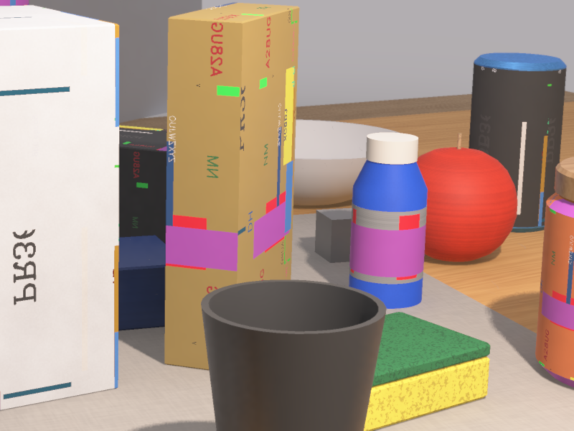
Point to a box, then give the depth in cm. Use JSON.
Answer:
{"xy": [227, 159], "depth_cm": 71.3}

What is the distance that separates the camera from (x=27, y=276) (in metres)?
0.67

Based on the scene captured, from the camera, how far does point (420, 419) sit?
68.3 centimetres

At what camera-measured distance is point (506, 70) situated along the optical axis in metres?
1.02

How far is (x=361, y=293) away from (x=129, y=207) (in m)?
0.38

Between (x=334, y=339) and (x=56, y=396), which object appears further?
(x=56, y=396)

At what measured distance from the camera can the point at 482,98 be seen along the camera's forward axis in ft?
3.42

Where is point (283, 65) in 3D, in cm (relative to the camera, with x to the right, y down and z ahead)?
(-0.2, -7.8, 76.3)

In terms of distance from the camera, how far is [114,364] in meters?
0.71

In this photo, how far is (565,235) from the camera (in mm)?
718

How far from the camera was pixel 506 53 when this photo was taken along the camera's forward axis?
1.08m

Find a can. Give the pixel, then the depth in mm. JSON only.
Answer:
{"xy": [521, 125], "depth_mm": 1031}

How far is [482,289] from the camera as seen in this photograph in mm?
908

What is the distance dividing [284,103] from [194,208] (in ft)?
0.28

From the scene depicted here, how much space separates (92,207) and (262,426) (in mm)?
172

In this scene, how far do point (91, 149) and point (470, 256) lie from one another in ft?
1.15

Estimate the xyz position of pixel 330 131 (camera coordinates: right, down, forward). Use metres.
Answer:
(0.036, -0.069, 1.209)

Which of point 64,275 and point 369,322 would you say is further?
point 64,275
